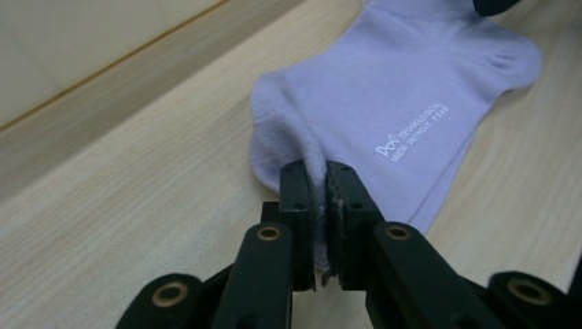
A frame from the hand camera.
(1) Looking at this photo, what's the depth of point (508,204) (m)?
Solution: approx. 0.128 m
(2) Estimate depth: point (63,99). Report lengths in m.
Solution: approx. 0.133 m
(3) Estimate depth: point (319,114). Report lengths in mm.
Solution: approx. 125 mm
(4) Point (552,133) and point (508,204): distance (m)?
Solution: approx. 0.055 m
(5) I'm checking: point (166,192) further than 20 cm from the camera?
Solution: no
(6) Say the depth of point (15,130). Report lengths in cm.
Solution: approx. 12.4 cm
